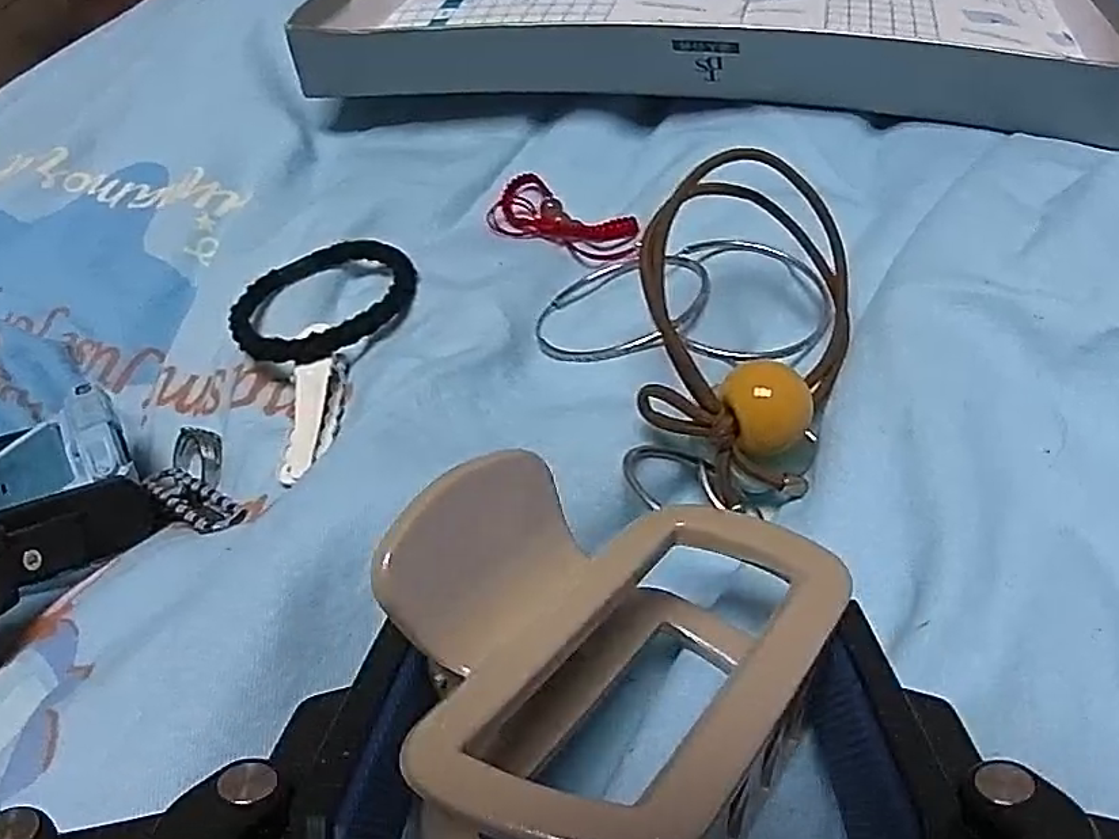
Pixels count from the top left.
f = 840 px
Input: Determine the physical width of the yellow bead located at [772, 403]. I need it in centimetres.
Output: 1.5 centimetres
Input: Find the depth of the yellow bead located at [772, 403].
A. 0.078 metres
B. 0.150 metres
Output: B
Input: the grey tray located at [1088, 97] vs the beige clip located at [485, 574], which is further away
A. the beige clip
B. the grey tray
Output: B
